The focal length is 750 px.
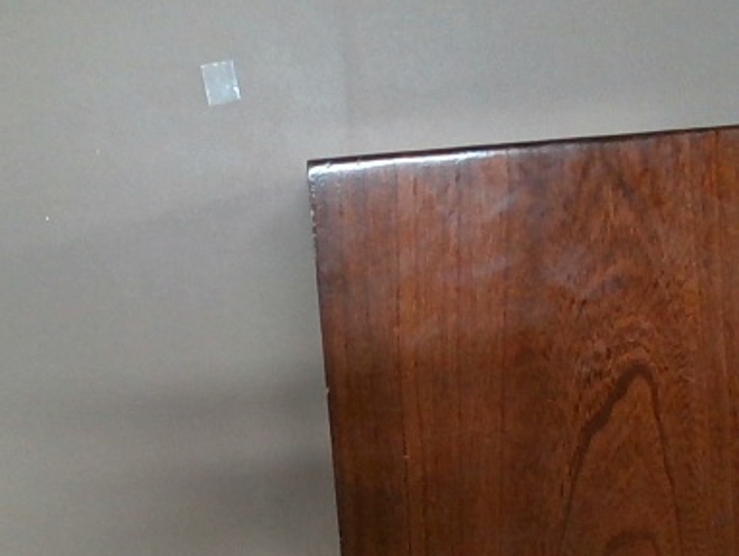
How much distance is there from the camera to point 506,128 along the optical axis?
0.579 metres

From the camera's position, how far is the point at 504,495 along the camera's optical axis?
38.3 cm

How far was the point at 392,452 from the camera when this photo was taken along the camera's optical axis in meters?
0.376

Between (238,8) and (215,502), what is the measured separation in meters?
0.380

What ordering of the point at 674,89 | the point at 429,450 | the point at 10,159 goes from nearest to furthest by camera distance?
1. the point at 429,450
2. the point at 10,159
3. the point at 674,89

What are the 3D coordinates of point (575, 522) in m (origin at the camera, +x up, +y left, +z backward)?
(-0.127, -0.107, -0.388)

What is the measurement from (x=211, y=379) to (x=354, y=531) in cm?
23.6

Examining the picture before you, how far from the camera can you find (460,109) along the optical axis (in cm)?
57.5

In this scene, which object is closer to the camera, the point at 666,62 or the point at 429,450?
the point at 429,450

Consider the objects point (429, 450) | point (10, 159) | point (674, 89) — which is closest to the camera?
point (429, 450)

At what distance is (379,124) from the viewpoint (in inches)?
22.49

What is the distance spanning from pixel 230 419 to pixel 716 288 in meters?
0.360

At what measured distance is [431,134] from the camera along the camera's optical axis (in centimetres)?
57.5

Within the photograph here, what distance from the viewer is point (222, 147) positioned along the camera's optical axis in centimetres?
56.3

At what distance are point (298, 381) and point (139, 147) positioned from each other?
0.215 m

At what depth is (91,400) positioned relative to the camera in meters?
0.570

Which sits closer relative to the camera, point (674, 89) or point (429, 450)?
point (429, 450)

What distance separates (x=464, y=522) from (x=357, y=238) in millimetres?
156

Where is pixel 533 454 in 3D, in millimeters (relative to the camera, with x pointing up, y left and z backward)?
(-90, -83, -383)

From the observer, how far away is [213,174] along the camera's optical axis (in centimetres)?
56.4

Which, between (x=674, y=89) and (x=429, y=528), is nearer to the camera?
(x=429, y=528)

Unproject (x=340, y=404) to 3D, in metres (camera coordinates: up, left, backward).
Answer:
(-0.063, 0.015, -0.371)

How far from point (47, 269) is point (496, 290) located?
0.362m
